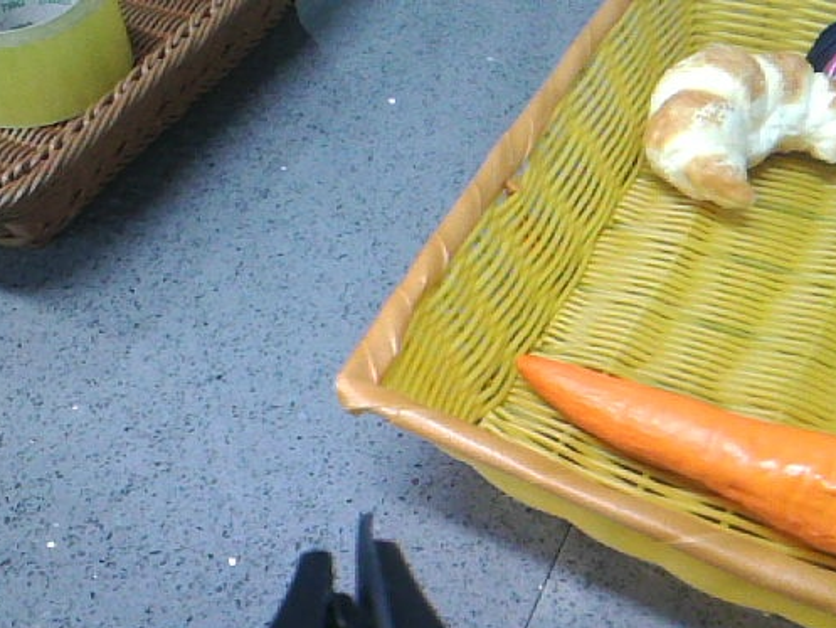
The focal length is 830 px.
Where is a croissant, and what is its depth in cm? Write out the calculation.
Pixel: (729, 108)
Endpoints: (651, 164), (827, 77)
Apparent span = sqrt((827 - 651)**2 + (164 - 77)**2) = 196 px
Actual span ~ 9.2 cm
Distance = focal length * actual span / apparent span = 830 * 9.2 / 196 = 39.0 cm
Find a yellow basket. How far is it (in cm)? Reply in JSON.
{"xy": [567, 256], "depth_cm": 37.7}
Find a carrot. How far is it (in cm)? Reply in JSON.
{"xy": [803, 480], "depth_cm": 27.3}
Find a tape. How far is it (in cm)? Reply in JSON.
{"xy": [17, 63], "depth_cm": 44.1}
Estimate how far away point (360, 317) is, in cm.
39.2
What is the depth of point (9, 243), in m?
0.421
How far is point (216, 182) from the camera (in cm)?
45.6
